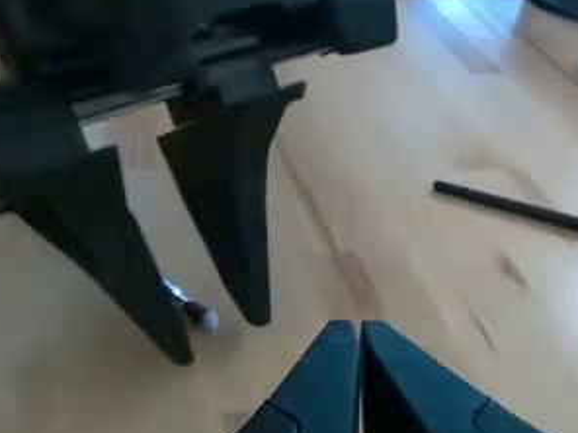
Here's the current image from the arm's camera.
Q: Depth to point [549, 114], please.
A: Around 36.4cm.
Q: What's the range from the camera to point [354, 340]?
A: Around 9.5cm.
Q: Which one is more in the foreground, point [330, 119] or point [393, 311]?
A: Point [393, 311].
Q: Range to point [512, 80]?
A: Around 39.2cm.
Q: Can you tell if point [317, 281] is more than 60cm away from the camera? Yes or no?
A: No.
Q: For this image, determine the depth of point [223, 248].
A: Around 21.1cm.
